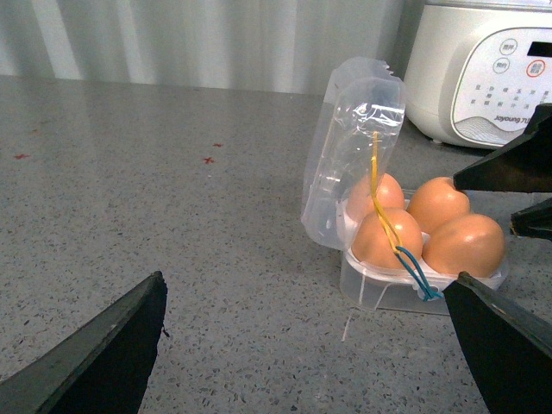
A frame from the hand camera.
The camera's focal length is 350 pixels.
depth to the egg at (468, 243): 20.1 cm.
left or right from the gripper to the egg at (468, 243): Right.
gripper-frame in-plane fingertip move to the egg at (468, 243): Right: 10.5 cm, down: 4.7 cm.
